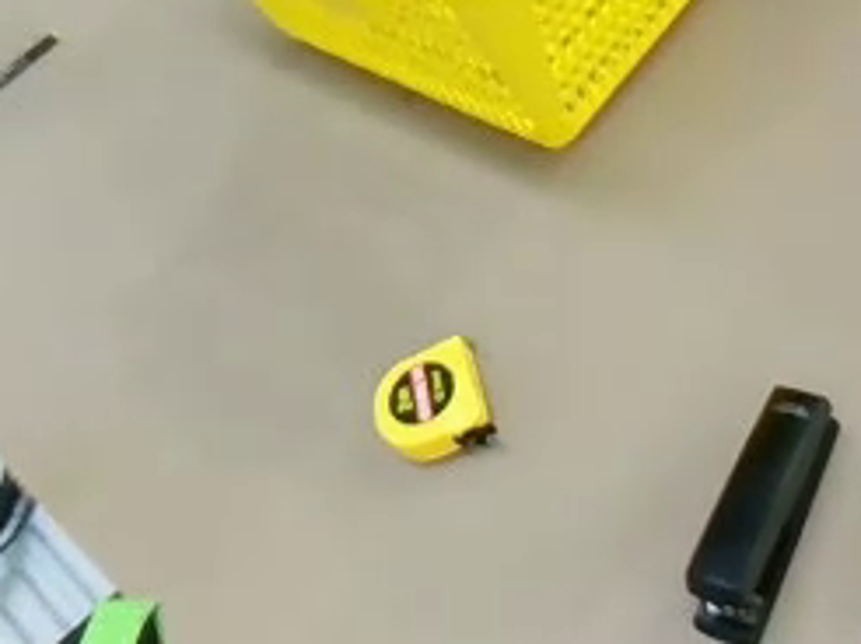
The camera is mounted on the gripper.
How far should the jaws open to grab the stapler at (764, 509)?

Approximately 1.6 inches.

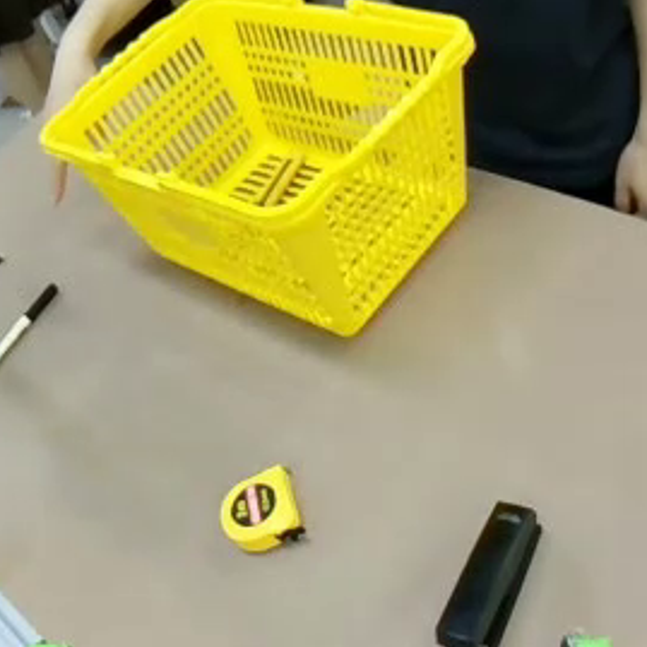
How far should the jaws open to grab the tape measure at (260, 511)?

Approximately 2.5 inches.

